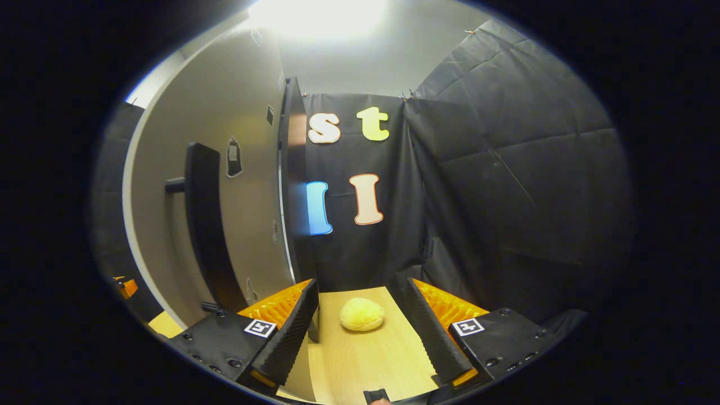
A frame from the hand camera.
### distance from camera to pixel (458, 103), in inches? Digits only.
25.1

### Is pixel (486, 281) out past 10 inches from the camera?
yes

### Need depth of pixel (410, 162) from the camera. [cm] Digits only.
117.7

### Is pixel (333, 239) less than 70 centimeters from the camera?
no

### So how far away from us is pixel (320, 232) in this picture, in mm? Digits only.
940

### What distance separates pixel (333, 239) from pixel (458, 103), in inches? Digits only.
42.4

